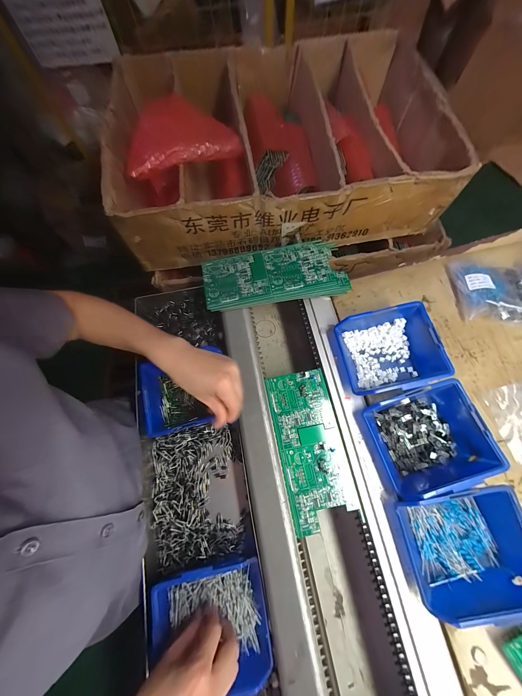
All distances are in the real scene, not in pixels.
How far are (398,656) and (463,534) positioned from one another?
21.3 cm

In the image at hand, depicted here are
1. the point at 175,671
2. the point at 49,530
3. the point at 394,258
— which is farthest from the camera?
the point at 394,258

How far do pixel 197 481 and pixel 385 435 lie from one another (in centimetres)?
29.6

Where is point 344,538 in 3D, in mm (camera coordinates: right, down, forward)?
(142, 322, 416)

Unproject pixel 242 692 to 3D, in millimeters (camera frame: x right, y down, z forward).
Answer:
(-20, 377, 269)

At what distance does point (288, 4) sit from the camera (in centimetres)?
74.0

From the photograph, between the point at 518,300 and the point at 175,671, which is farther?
the point at 518,300

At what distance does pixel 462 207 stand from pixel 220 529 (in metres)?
2.031

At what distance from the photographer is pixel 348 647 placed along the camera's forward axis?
367mm

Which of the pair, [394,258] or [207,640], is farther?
[394,258]

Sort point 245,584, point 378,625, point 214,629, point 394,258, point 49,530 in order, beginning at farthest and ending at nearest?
point 394,258, point 378,625, point 245,584, point 214,629, point 49,530

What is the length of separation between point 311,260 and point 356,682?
0.638 meters

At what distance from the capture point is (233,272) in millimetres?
426

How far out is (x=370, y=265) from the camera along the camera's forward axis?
55.8cm

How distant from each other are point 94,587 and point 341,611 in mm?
371

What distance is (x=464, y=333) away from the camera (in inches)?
16.06

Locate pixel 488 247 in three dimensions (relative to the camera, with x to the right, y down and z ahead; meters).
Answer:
(0.405, -0.179, 0.439)

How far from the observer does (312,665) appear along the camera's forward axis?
0.279m

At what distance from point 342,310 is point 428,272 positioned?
16.2 cm

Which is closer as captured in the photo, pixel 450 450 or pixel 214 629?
pixel 214 629

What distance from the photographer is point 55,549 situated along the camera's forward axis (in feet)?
0.619

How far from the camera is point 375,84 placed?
0.548 meters

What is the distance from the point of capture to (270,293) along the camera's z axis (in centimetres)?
40.9
